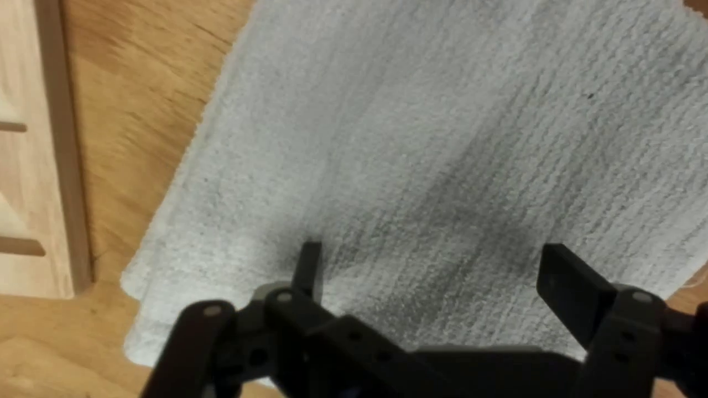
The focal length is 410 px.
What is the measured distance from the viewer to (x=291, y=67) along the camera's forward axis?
0.458 ft

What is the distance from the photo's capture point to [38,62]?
0.443 ft

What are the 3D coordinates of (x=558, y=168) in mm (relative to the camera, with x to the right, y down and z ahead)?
(77, -13, 153)

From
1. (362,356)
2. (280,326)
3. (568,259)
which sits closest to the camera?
(362,356)

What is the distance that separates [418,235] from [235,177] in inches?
2.94

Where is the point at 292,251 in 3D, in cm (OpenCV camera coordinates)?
(-2.5, 2.0, 16.4)

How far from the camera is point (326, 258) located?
0.546 ft

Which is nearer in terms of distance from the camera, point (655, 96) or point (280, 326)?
point (280, 326)

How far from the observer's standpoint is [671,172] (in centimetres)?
15.0

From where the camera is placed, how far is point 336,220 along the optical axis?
16.0 cm

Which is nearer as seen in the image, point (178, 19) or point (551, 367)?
point (551, 367)

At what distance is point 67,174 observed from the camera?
6.04 inches

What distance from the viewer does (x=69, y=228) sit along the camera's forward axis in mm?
160

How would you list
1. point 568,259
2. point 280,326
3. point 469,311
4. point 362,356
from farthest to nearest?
1. point 469,311
2. point 568,259
3. point 280,326
4. point 362,356

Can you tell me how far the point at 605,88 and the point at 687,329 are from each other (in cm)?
8.2

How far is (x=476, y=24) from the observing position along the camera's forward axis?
0.449 ft

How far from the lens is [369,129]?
0.486ft

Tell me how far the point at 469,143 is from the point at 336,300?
0.085m

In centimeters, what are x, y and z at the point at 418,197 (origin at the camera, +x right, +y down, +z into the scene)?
(2.4, -0.2, 15.6)

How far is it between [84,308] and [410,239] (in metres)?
0.149

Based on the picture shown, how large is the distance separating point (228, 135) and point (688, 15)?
0.160 m

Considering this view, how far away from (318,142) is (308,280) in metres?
0.052

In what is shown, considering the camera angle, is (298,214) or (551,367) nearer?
(551,367)
